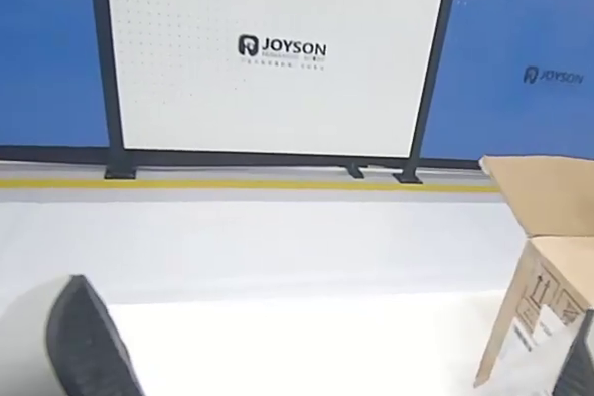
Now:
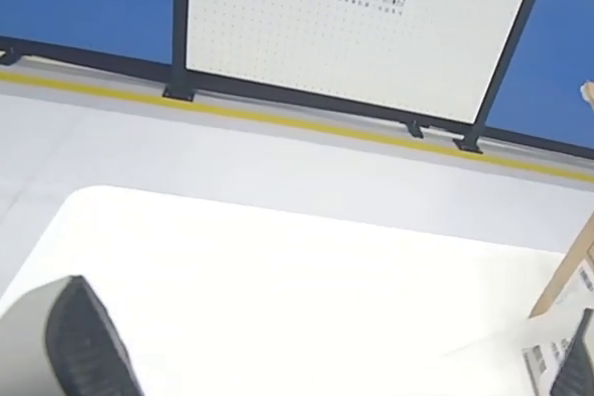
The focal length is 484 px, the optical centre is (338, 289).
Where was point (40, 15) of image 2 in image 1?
out of view
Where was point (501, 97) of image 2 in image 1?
[430, 128]
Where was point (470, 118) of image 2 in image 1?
[405, 153]
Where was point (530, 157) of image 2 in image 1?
[466, 179]
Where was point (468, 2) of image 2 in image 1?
[383, 48]
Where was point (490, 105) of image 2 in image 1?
[421, 137]
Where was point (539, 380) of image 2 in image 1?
out of view
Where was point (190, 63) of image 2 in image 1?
[128, 143]
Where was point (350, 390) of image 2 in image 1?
out of view
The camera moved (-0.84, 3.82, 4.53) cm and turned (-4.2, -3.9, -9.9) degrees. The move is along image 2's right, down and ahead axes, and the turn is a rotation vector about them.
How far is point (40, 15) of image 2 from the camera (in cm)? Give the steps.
Same point in image 1: out of view, so can't triangulate
Depth: about 200.9 cm
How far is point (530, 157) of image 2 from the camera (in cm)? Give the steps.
Same point in image 1: (466, 179)
Lens distortion: small
With the camera's turn undone = (466, 179) rotated by (4.2, 3.9, 9.9) degrees = (526, 166)
Parallax in y = 166 - 157 = 9 px, too small to triangulate
Depth: about 277.6 cm
